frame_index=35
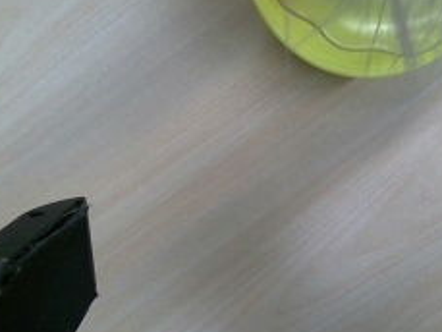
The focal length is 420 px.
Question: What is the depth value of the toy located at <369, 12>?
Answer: 7.1 inches

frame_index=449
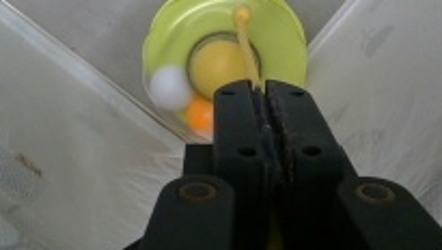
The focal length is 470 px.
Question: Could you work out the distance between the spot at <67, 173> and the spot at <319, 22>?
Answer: 7.1 inches

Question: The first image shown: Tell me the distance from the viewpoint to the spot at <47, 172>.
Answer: 7.2 inches

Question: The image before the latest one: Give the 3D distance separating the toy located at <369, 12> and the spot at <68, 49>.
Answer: 5.1 inches

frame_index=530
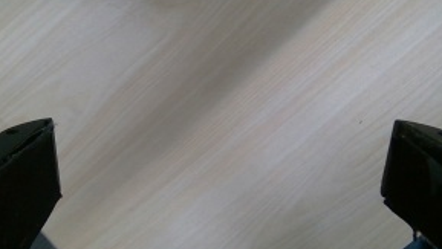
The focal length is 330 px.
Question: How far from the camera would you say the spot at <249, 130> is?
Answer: 9.6 inches

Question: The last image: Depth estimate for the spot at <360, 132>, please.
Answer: 9.7 inches

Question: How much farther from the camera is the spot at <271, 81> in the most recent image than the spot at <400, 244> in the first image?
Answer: 2.5 inches

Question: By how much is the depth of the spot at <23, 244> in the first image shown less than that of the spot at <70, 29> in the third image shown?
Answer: 6.3 inches

